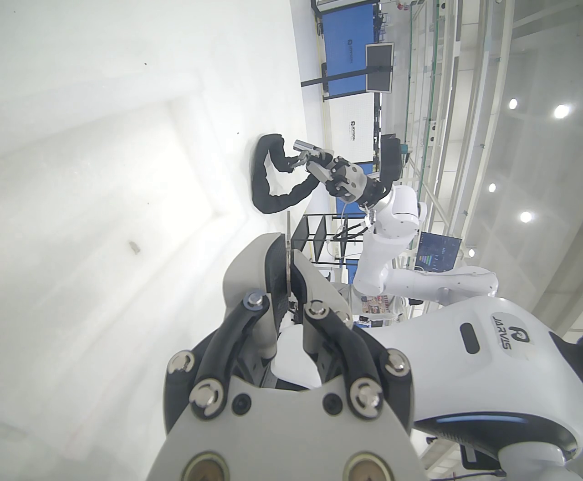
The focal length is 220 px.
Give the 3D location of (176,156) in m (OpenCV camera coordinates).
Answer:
(-0.115, -0.096, 0.226)

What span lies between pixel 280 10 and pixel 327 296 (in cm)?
72.4

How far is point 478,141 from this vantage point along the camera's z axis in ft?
11.10

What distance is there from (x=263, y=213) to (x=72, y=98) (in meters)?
0.32

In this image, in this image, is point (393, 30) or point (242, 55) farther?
point (393, 30)

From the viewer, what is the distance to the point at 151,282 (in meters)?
0.20

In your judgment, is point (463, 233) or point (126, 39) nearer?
point (126, 39)

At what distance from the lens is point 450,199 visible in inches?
163.05

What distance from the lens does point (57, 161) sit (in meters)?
0.13

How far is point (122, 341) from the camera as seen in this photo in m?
0.18

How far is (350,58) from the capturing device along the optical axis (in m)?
2.97

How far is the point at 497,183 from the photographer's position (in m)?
3.24

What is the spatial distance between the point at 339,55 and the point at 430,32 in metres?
1.81

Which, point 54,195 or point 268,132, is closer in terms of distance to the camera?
point 54,195

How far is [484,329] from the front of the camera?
38.3 centimetres

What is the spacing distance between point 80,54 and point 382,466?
0.27 metres

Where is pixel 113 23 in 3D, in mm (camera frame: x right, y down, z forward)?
(-140, -183, 156)
